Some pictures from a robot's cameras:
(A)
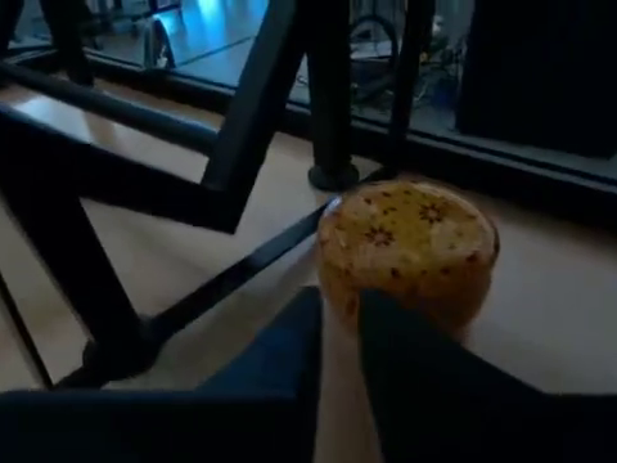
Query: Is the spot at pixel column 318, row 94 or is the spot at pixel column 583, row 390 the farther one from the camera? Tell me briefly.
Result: The more distant is the spot at pixel column 318, row 94.
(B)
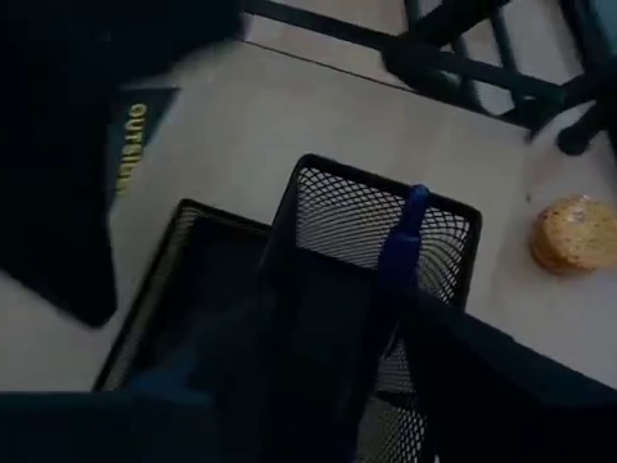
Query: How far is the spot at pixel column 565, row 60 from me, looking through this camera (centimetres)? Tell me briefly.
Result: Close to 41.3 cm.
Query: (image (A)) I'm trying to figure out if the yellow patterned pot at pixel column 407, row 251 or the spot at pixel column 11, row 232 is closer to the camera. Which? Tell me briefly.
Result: Pretty sure it's the yellow patterned pot at pixel column 407, row 251.
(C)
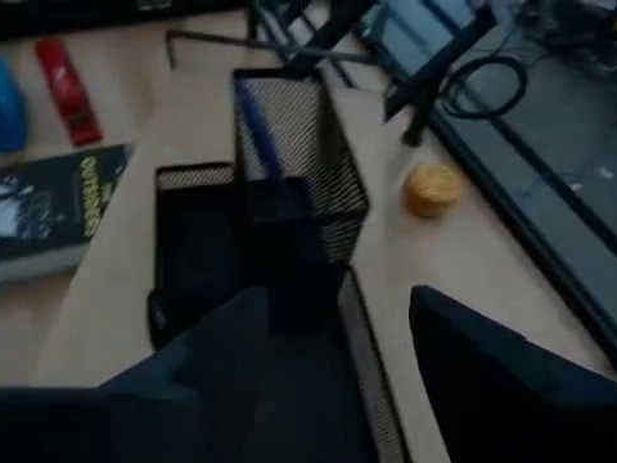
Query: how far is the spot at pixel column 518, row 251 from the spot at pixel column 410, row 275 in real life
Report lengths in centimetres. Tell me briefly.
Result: Somewhere around 14.0 cm.
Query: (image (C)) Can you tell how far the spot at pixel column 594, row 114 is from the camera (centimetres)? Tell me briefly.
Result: About 184.8 cm.
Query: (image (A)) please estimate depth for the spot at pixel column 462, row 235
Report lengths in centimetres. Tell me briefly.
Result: 13.8 cm, roughly.
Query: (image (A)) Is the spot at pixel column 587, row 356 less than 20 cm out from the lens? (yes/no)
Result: yes
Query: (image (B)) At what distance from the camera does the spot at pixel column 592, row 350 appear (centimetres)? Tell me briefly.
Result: Estimated at 33.1 cm.
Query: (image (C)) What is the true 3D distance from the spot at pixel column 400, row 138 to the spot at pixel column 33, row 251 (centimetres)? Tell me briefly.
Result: The distance is about 45.8 cm.
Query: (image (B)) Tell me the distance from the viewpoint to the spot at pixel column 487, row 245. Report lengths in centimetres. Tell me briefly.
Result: Depth: 35.9 cm.
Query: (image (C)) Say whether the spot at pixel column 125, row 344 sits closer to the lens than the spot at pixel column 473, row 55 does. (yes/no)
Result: yes
